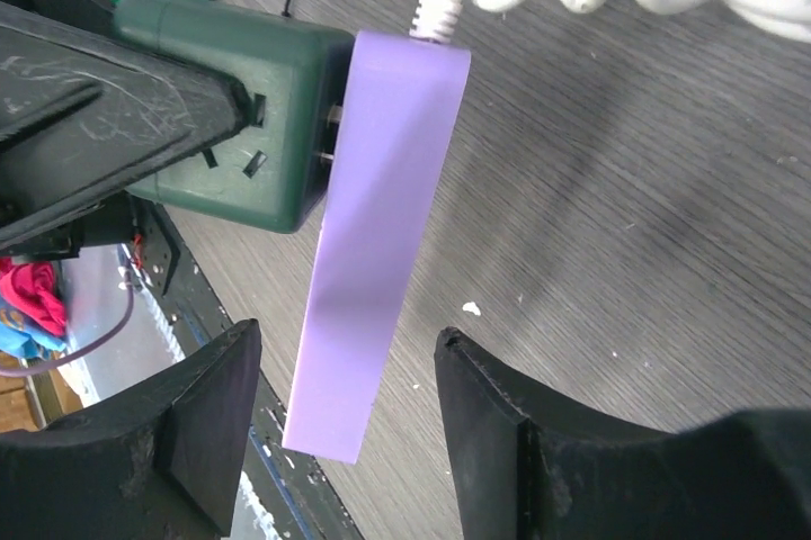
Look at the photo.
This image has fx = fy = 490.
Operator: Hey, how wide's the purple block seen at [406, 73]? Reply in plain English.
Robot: About 2.9 centimeters.
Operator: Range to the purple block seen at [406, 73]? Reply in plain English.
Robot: Roughly 12.3 centimeters.
